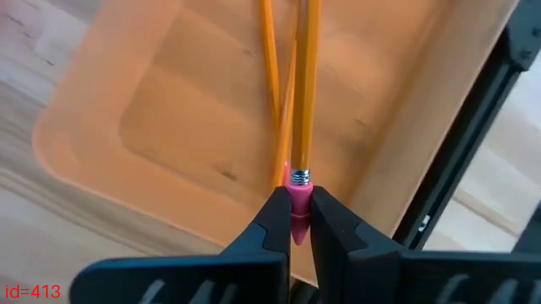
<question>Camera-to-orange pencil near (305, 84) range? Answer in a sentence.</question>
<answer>I'd estimate 0.085 metres.</answer>
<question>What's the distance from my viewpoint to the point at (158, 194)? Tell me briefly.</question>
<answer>Around 0.198 metres.</answer>
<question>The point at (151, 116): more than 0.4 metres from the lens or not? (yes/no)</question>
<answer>No</answer>
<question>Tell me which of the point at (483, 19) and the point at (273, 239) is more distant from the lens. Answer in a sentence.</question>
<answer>The point at (483, 19) is further away.</answer>
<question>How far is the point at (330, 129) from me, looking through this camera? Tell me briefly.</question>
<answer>Roughly 0.217 metres.</answer>
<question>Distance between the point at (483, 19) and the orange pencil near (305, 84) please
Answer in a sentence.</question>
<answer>The distance is about 0.172 metres.</answer>
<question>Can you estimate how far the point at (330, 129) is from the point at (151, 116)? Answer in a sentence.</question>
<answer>My estimate is 0.133 metres.</answer>
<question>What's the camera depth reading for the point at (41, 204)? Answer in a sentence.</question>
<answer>I'd say 0.183 metres.</answer>
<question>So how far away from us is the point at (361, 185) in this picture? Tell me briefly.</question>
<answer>Around 0.221 metres.</answer>
